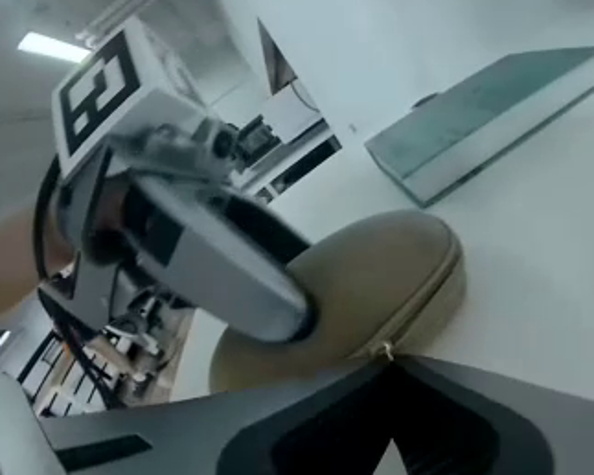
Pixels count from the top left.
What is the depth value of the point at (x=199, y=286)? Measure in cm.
Depth: 11.3 cm.

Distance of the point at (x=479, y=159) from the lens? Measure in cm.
About 18.3 cm.

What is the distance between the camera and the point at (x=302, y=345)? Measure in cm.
Maybe 11.2 cm.

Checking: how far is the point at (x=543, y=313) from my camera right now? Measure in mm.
The depth is 84 mm.

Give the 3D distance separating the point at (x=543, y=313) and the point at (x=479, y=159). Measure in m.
I get 0.146 m.

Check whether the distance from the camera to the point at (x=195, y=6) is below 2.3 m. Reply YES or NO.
NO

